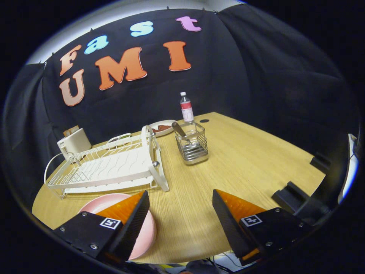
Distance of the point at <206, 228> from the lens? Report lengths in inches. 5.3in
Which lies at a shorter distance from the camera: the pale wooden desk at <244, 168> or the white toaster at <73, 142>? the pale wooden desk
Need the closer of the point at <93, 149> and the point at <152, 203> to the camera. the point at <152, 203>
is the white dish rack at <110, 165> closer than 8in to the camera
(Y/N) N
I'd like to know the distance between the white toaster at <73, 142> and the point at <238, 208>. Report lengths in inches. 28.8in
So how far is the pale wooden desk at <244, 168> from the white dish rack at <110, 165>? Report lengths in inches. 16.2in
